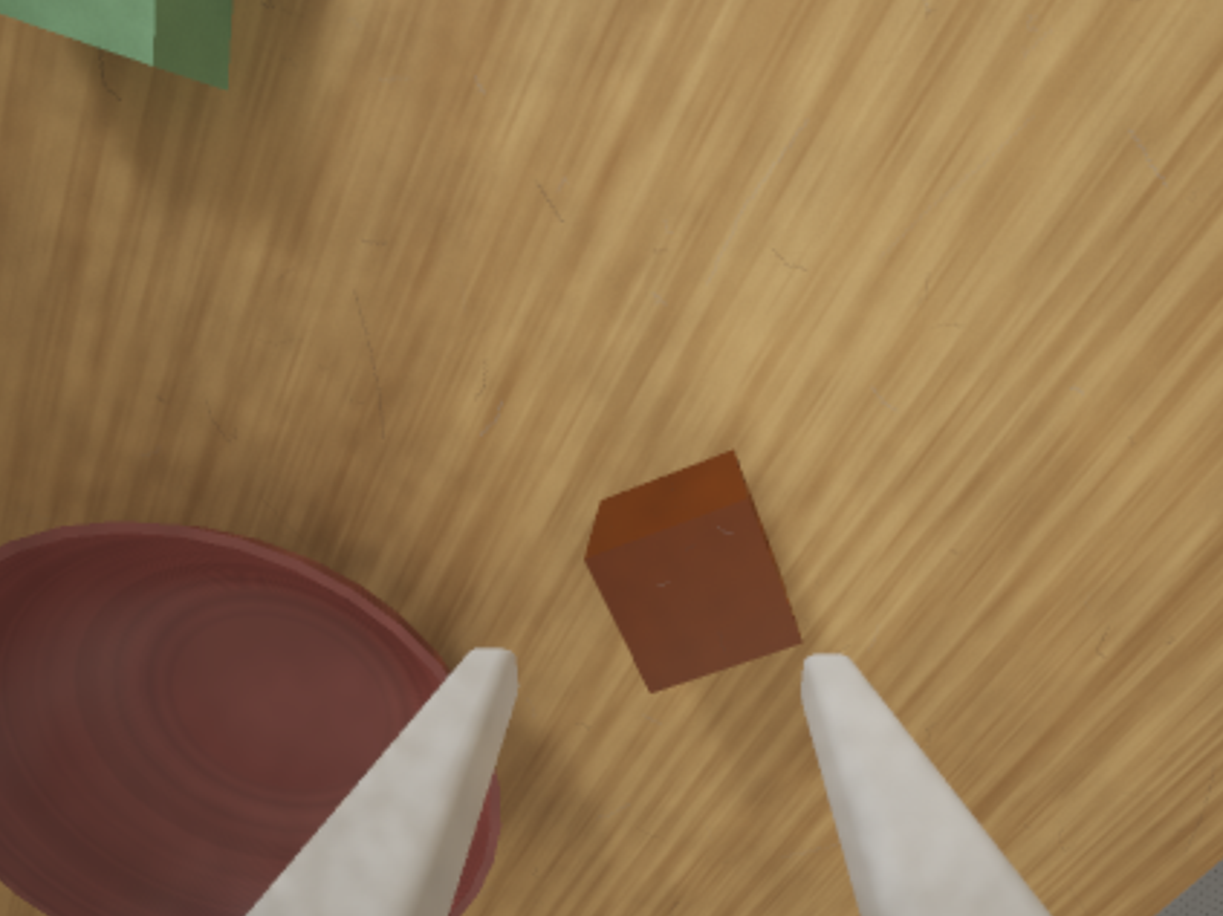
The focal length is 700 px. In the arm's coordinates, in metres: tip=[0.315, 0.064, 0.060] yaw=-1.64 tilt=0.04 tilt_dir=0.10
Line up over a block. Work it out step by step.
Block: pixel (689, 573)
Going straight down, the gripper lands at: (666, 470)
Gap right in the picture ≈ 0.007 m
Gap up in the picture ≈ -0.013 m
Picture right, in the arm's axes = (cos(yaw), sin(yaw)) = (cos(-1.64), sin(-1.64)) = (-0.069, -0.998)
Picture up, in the arm's axes = (-sin(yaw), cos(yaw)) = (0.998, -0.069)
Move = gap right · picture right + gap up · picture up = 0.007 · (-0.069, -0.998) + (-0.013) · (0.998, -0.069) = (-0.013, -0.006) m
Goal = tip + move = (0.315, 0.064) + (-0.013, -0.006) = (0.302, 0.058) m
Length of the move = √((-0.013)² + (-0.006)²) = 0.014 m
Already lined up (within 0.02 m)? 0.014 < 0.02, so yes
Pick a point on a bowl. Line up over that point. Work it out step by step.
Bowl: pixel (163, 723)
Going straight down, the gripper lands at: (666, 470)
Gap right in the picture ≈ -0.168 m
Gap up in the picture ≈ -0.092 m
Picture right, in the arm's axes = (cos(yaw), sin(yaw)) = (cos(-1.64), sin(-1.64)) = (-0.069, -0.998)
Picture up, in the arm's axes = (-sin(yaw), cos(yaw)) = (0.998, -0.069)
Move = gap right · picture right + gap up · picture up = -0.168 · (-0.069, -0.998) + (-0.092) · (0.998, -0.069) = (-0.080, 0.174) m
Goal = tip + move = (0.315, 0.064) + (-0.080, 0.174) = (0.235, 0.238) m
Length of the move = √((-0.080)² + 0.174²) = 0.192 m
Already lined up (within 0.02 m)? 0.192 ≥ 0.02, so no
